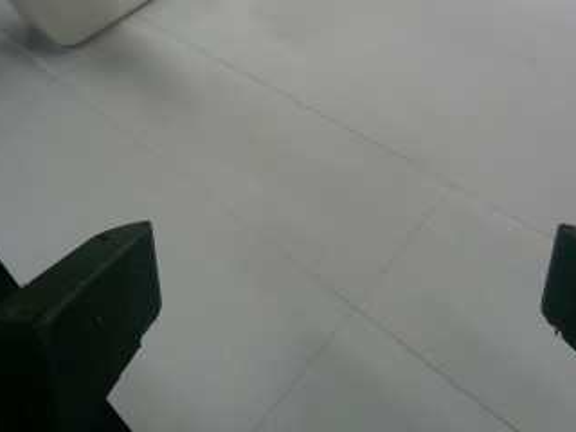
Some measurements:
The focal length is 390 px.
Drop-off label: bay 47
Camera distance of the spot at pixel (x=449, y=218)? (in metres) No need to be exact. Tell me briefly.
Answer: 0.21 m from the camera.
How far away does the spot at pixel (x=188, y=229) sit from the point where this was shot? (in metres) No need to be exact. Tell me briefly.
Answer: Somewhere near 0.23 m.
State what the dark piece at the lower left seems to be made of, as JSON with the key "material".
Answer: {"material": "plastic"}
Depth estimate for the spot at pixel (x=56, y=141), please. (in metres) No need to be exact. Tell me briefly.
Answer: It's roughly 0.29 m from the lens.
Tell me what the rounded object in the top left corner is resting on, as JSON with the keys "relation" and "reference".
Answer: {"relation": "on", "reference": "pale surface with thin lines"}
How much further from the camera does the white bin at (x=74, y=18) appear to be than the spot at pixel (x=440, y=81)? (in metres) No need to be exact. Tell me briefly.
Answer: About 0.07 m further away.
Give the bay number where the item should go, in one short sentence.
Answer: The item should go to bay 47.
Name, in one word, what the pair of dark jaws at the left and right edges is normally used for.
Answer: Gripping
